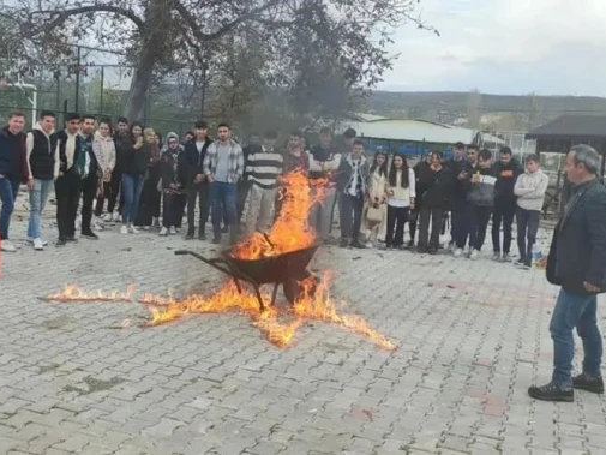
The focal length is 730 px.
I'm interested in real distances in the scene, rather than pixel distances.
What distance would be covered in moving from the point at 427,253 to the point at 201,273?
16.5 ft

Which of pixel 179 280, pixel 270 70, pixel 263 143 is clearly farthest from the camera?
pixel 270 70

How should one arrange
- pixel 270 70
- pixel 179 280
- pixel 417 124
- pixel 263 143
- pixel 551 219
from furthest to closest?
pixel 417 124 > pixel 551 219 > pixel 270 70 > pixel 263 143 > pixel 179 280

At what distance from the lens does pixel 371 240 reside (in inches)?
533

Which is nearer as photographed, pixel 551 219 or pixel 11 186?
pixel 11 186

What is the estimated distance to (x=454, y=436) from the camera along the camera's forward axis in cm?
450

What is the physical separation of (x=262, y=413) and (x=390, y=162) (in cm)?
888

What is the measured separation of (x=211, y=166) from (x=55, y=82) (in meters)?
7.60

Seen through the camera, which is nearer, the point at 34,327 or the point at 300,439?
the point at 300,439

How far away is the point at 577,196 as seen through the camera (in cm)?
543

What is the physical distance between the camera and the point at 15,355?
5.28 metres

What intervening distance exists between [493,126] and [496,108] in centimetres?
1112

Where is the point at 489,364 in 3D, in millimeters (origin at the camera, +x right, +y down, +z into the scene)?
(1538, 1135, 6182)

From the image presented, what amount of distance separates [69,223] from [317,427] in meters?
7.50

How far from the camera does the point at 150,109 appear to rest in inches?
812

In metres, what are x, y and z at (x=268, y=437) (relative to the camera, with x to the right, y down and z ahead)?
(-0.20, 1.22, 4.25)

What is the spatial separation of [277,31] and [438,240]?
4.99 meters

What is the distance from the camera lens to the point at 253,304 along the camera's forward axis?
24.4 feet

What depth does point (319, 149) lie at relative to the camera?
12706 mm

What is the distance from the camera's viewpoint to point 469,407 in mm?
5054

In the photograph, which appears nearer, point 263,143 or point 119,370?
point 119,370

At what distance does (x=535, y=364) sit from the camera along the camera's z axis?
6289 mm

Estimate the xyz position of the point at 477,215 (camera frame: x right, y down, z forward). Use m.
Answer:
(2.98, -0.21, 12.80)
